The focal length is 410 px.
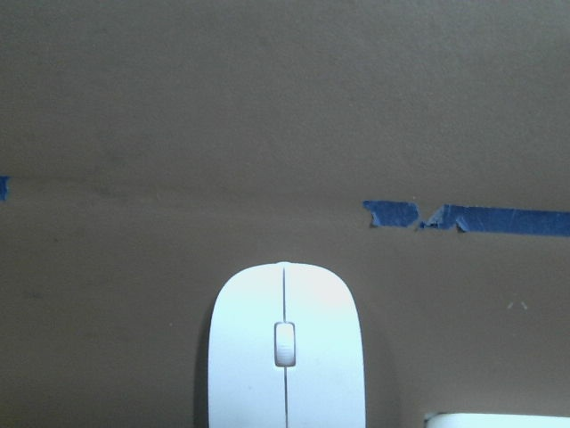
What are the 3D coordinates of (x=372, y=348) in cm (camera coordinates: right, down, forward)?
(3.6, 5.4, 16.9)

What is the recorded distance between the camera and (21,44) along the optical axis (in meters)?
0.161

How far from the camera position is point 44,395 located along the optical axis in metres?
0.175

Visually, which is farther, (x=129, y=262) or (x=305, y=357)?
(x=129, y=262)

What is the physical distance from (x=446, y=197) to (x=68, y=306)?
0.523ft

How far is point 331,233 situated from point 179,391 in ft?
0.301

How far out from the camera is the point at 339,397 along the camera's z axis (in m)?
0.146

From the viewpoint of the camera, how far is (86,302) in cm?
17.0

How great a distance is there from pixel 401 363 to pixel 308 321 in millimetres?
49

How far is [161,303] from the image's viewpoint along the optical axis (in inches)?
6.68

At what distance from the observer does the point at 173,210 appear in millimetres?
166

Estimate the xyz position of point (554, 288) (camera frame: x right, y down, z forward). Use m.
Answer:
(0.107, 0.029, 0.165)

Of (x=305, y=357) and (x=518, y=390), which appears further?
(x=518, y=390)

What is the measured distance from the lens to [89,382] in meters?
0.174

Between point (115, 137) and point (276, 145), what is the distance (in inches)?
2.52

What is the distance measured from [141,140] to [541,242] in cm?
16.3

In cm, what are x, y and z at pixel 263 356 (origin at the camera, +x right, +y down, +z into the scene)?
(-0.8, 5.0, 14.8)

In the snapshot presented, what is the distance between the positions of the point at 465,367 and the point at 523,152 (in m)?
0.089

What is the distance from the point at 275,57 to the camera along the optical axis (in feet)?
0.522

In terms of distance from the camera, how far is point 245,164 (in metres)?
0.163
